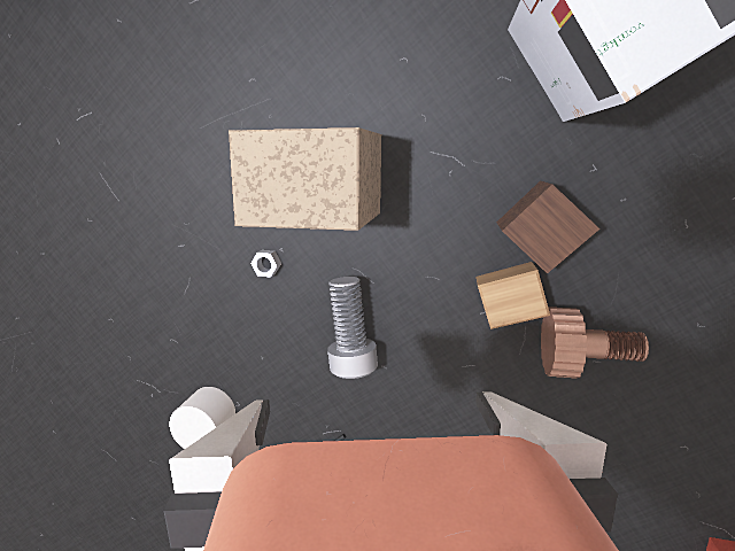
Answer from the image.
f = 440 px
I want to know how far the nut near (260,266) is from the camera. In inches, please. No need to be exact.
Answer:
approx. 12 in
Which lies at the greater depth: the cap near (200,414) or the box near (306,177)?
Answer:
the cap
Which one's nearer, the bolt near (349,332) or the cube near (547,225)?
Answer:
the cube
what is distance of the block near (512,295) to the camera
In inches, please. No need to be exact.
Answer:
approx. 10 in
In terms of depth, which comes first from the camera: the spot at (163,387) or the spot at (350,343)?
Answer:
the spot at (350,343)
